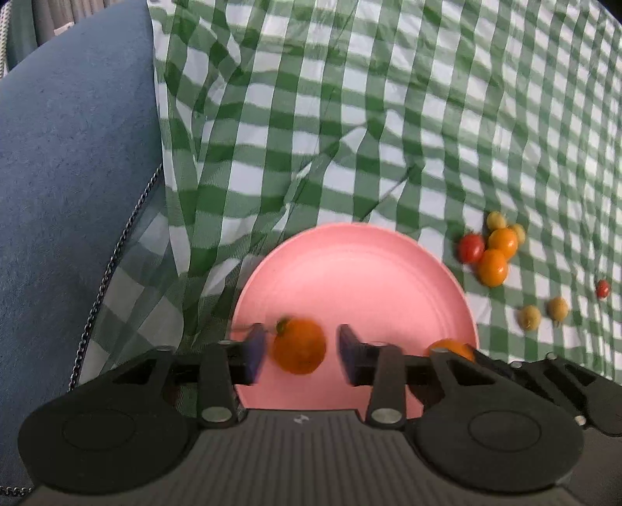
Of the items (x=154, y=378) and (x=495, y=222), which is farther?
(x=495, y=222)

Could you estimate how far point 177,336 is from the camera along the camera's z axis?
0.175 metres

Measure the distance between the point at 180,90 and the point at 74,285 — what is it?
179mm

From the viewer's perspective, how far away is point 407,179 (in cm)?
30.7

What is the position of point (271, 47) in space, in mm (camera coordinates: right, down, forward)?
(-40, -269, 293)

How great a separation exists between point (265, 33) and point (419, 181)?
0.885ft

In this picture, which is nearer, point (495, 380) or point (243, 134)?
point (495, 380)

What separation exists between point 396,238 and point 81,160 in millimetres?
246

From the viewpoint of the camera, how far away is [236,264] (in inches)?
8.39

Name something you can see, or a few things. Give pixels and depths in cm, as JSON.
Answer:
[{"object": "blue cushion", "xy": [70, 175], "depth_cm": 12.3}, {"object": "stemmed mandarin", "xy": [299, 344], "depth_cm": 18.1}, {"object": "pink plate", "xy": [361, 272], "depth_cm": 23.9}]

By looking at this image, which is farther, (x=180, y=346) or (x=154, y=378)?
(x=180, y=346)

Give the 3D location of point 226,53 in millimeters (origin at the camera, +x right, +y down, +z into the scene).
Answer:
(-84, -225, 250)

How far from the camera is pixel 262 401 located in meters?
0.177

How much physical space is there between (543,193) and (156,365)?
20.70 inches

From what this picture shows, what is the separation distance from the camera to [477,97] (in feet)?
1.060

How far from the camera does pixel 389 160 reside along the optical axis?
31.3 cm

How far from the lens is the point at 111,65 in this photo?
13.8 cm

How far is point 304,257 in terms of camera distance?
22.8 cm
